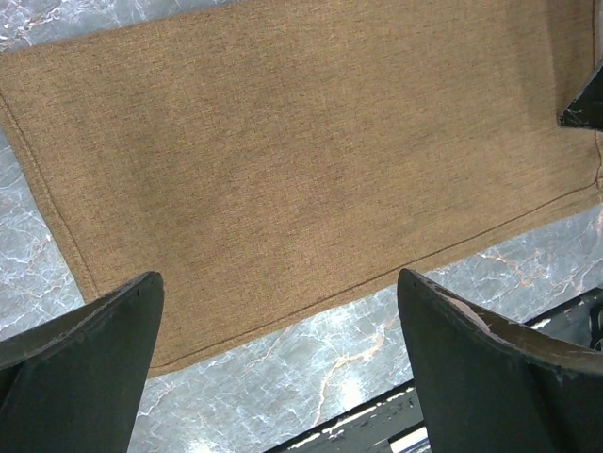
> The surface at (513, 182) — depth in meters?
Maybe 0.377 metres.
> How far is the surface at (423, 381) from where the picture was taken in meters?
Roughly 0.121 metres from the viewpoint.
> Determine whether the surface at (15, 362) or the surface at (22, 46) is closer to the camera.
The surface at (15, 362), by the look of it.
